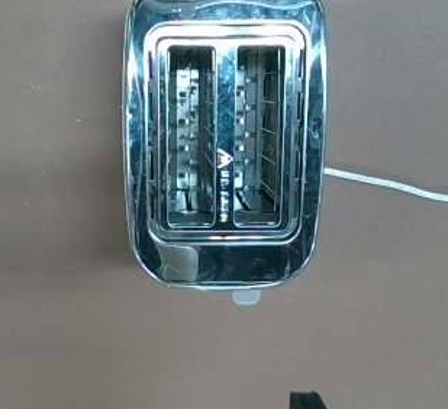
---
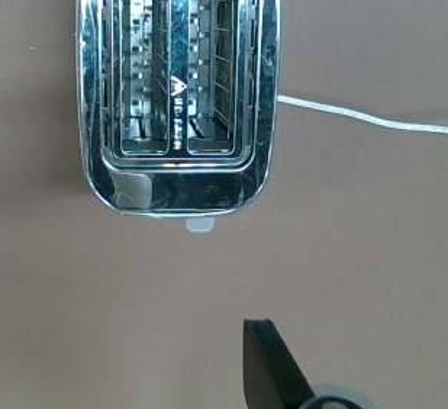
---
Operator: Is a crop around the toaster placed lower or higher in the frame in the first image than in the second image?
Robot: lower
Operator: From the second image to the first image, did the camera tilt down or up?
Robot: up
